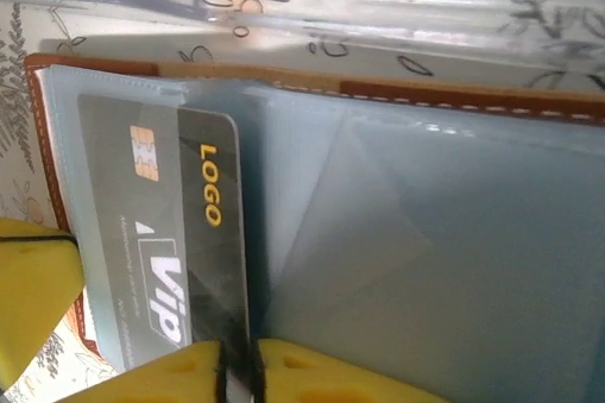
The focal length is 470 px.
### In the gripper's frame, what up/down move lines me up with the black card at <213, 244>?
24 millimeters up.

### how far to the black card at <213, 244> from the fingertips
Roughly 25 millimeters.

